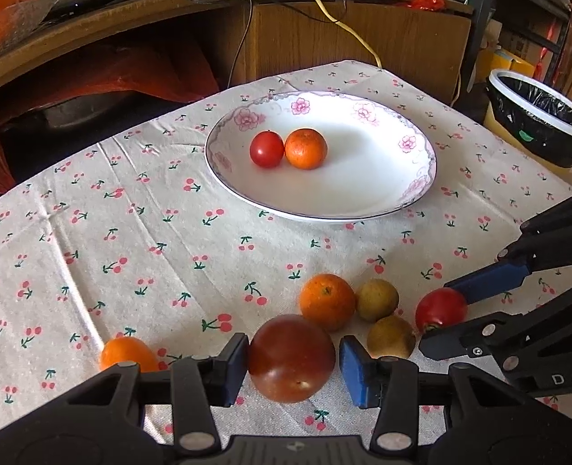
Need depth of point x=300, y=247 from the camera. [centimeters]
22.5 centimeters
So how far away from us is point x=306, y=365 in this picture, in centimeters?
12.8 centimeters
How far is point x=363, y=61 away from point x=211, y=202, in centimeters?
35.8 centimeters
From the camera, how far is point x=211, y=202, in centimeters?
25.3 centimeters
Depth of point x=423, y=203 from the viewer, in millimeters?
257 millimeters
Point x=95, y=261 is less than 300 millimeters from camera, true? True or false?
True
